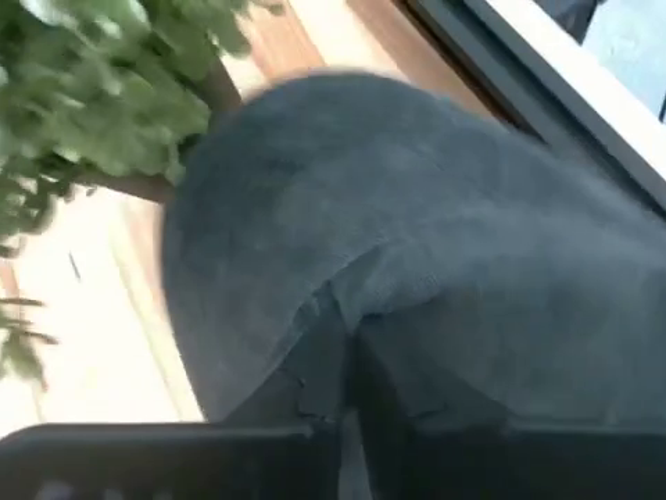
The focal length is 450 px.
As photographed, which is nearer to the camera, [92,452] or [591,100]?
[92,452]

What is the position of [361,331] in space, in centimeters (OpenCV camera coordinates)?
(0.6, 1.6, 9.2)

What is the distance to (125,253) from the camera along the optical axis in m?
0.21

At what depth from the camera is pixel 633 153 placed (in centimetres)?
15.5

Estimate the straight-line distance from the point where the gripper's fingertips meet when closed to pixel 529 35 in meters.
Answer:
0.14

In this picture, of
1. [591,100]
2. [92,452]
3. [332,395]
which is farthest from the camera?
[591,100]

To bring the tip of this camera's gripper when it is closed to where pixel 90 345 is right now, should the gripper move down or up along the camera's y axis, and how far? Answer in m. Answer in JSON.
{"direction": "down", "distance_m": 0.027}

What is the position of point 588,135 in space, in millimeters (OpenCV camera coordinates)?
(88, -40, 161)

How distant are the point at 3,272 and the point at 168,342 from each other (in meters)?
0.11

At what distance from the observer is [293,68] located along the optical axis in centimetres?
21.3

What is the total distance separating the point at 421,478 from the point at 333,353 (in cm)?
2.5

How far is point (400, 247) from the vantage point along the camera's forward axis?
0.352 feet

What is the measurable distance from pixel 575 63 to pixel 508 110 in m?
0.03

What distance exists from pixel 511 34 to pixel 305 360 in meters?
0.16

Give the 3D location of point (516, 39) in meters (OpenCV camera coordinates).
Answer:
(0.068, -0.079, 0.173)

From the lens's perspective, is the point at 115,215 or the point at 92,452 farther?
the point at 115,215

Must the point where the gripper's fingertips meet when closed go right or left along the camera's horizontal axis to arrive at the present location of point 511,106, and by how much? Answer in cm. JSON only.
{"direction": "right", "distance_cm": 6.2}

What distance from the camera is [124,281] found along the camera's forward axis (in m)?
0.21

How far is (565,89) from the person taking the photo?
0.16 metres

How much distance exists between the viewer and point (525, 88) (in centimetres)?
17.1

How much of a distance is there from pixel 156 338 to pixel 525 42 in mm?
195

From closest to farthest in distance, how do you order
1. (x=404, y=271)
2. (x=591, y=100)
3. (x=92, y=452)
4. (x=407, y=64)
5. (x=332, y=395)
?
1. (x=92, y=452)
2. (x=332, y=395)
3. (x=404, y=271)
4. (x=591, y=100)
5. (x=407, y=64)

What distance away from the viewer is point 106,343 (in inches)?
8.13

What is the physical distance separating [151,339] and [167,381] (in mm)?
21

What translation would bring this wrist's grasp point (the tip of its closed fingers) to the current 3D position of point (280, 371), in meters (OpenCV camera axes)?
(-0.012, 0.000, -0.038)

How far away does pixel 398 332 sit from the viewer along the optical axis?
0.09 meters
